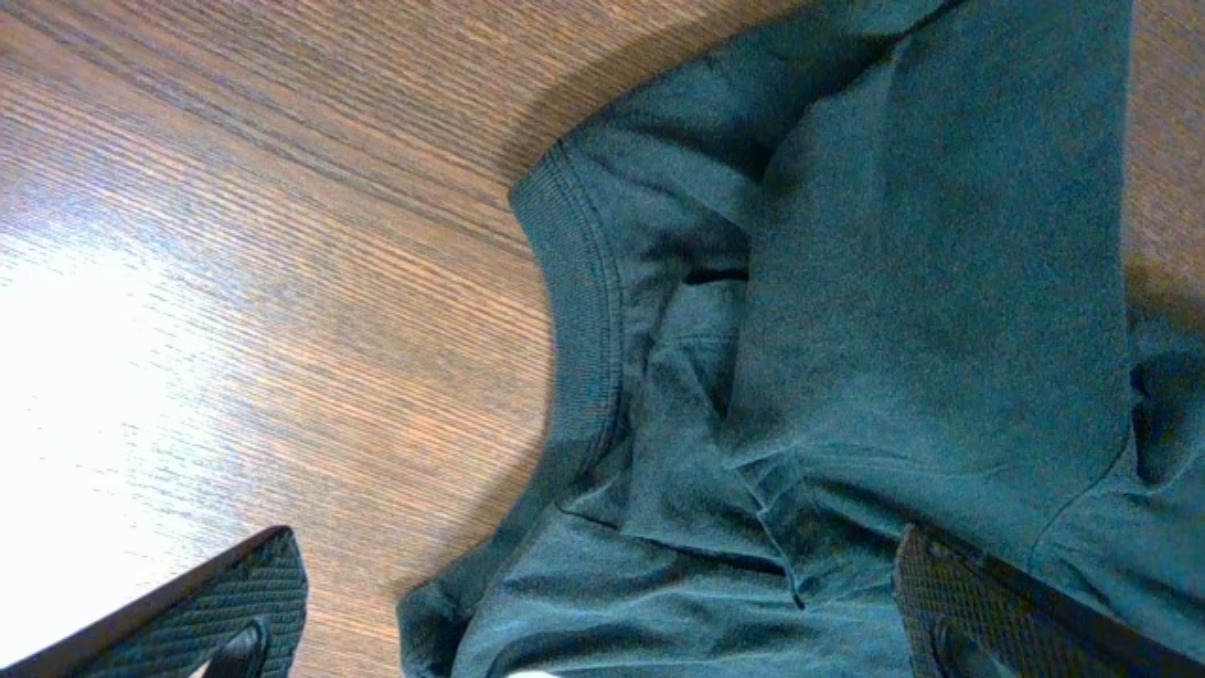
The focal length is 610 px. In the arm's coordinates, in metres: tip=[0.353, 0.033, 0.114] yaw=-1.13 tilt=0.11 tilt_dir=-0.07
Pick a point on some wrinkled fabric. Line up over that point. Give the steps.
Wrinkled fabric: at (859, 364)
Going straight down, the gripper lands at: (582, 316)
Offset right in the picture ≈ 0.087 m
Offset up in the picture ≈ -0.009 m
Picture right, in the arm's axes = (cos(yaw), sin(yaw)) = (cos(-1.13), sin(-1.13)) = (0.427, -0.904)
Picture up, in the arm's axes = (-sin(yaw), cos(yaw)) = (0.904, 0.427)
Move = offset right × picture right + offset up × picture up = 0.087 × (0.427, -0.904) + (-0.009) × (0.904, 0.427) = (0.029, -0.082) m
New position = tip + move = (0.353, 0.033) + (0.029, -0.082) = (0.382, -0.049) m
Distance to move = √(0.029² + (-0.082)²) = 0.087 m
Lined up already (within 0.02 m)? 0.087 ≥ 0.02, so no
